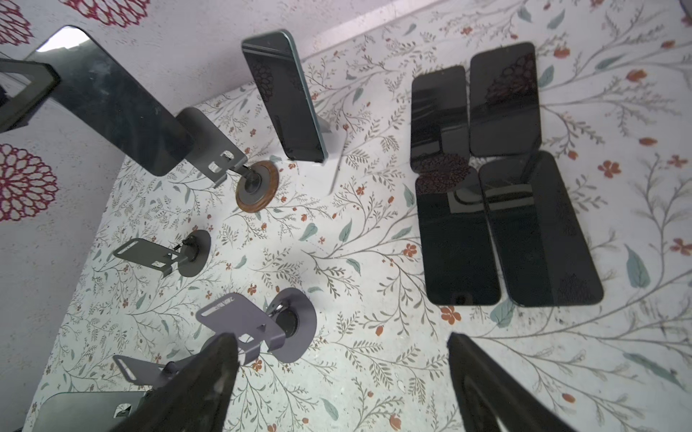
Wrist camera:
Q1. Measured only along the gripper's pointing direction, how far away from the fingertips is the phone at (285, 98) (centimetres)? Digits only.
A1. 25.4

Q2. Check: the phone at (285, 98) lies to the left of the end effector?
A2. Yep

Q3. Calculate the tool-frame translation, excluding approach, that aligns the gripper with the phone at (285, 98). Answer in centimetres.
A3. left by 6.6, up by 6.9

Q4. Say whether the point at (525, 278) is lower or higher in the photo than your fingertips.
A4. Higher

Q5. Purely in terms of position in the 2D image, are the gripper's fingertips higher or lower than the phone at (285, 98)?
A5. Lower

